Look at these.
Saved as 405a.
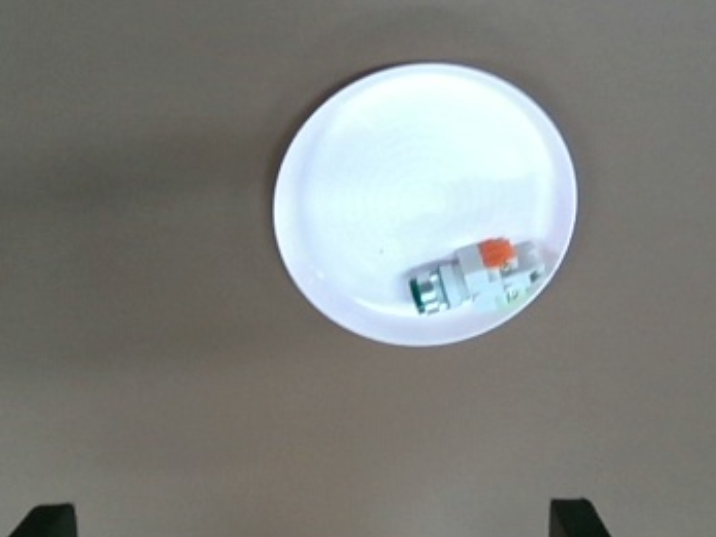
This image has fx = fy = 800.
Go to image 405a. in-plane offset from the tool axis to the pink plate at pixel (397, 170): right: 3.2 cm / up: 5.4 cm
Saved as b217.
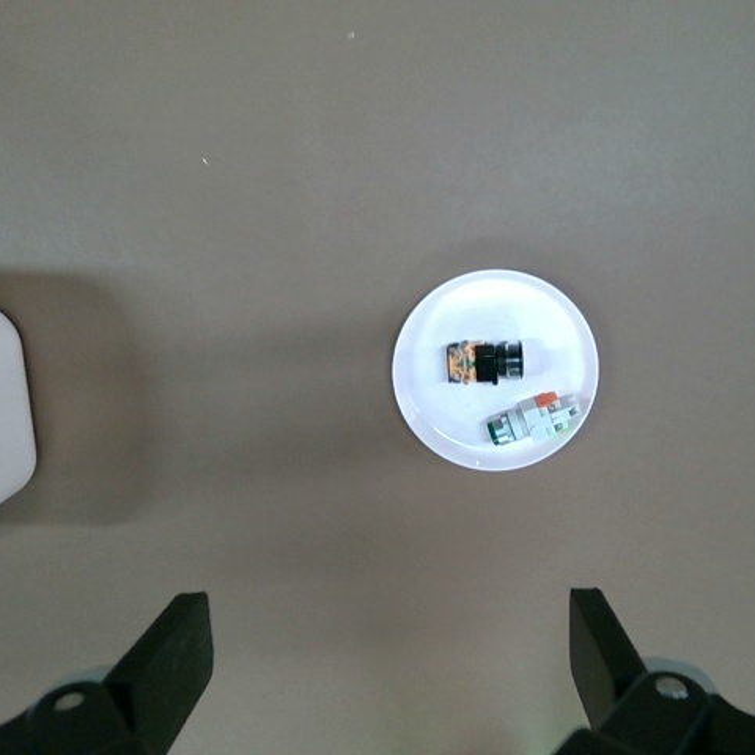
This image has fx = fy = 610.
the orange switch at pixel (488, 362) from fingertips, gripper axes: right: 6.6 cm / up: 3.1 cm / forward: 37.8 cm
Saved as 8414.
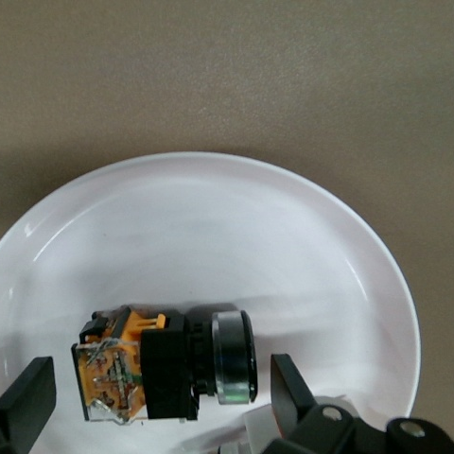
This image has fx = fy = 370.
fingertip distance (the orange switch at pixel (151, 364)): 3.1 cm
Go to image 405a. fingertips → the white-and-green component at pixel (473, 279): 33.4 cm
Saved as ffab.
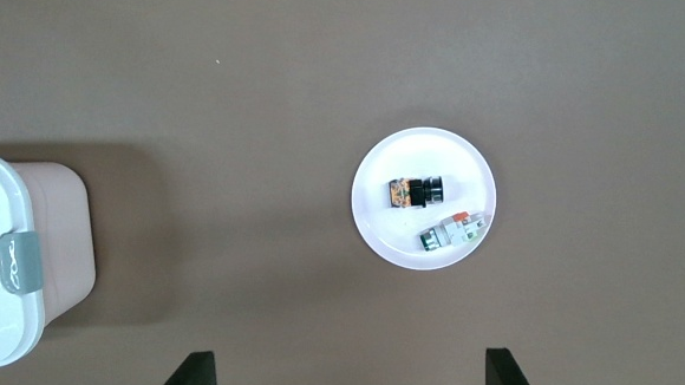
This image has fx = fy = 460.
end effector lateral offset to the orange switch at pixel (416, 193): right: 6.0 cm
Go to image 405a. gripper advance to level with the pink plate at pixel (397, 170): 33.4 cm
